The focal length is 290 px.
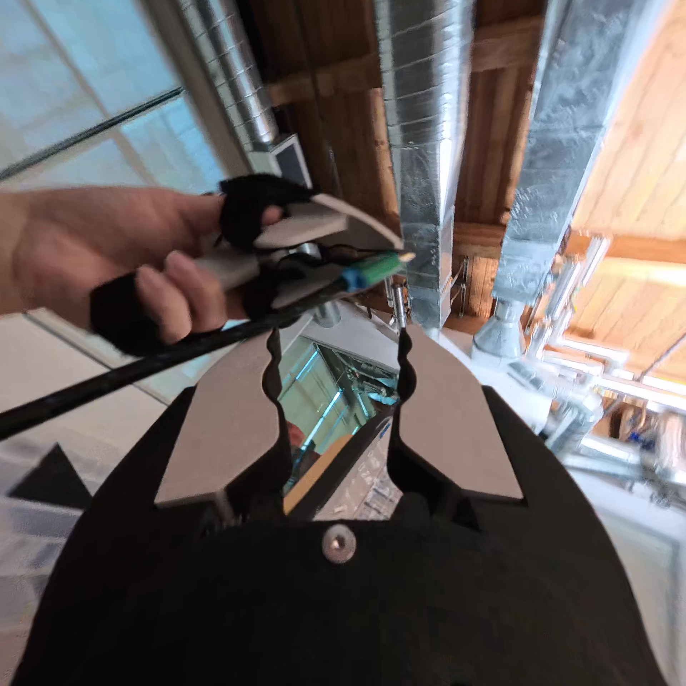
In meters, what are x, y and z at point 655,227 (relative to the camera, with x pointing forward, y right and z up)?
(1.961, 2.126, 0.790)

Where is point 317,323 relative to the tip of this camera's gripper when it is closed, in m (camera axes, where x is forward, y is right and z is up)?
(3.875, -0.351, 0.260)

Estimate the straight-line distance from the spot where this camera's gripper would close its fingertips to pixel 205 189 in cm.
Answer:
331.5

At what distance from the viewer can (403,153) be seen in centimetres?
176.5

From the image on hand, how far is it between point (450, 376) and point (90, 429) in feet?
11.103

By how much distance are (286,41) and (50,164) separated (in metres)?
1.973

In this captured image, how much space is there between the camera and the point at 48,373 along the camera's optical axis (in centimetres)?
218.7

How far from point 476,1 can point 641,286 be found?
2276 mm

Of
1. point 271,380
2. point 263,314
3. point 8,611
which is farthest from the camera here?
point 8,611

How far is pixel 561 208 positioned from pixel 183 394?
2.148 m

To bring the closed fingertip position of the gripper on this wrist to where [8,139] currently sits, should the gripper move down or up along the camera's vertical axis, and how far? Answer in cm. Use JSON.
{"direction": "up", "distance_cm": 124.0}

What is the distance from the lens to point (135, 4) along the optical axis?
6.684 ft

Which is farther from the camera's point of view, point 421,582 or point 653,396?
point 653,396

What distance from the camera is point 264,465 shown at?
6.8 cm

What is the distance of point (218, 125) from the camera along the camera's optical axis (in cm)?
261.5

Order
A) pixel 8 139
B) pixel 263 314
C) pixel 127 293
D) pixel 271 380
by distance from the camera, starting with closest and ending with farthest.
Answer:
pixel 271 380 < pixel 127 293 < pixel 263 314 < pixel 8 139

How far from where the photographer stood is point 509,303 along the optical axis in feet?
7.655

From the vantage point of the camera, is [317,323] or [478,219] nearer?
[478,219]

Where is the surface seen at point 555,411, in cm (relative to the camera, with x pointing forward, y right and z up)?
(308.3, 227.5, -72.9)

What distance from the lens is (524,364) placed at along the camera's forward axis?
8.762 ft

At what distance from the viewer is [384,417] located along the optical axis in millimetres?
612

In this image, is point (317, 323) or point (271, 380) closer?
point (271, 380)

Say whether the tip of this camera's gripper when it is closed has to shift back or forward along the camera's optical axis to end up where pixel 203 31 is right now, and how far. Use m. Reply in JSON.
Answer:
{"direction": "forward", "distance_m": 1.678}

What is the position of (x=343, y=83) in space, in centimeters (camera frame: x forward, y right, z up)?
(204.6, 0.1, 184.8)

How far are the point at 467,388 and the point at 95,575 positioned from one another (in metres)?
0.094

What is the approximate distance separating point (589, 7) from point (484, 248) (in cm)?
143.5

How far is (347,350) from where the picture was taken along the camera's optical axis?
11.906 feet
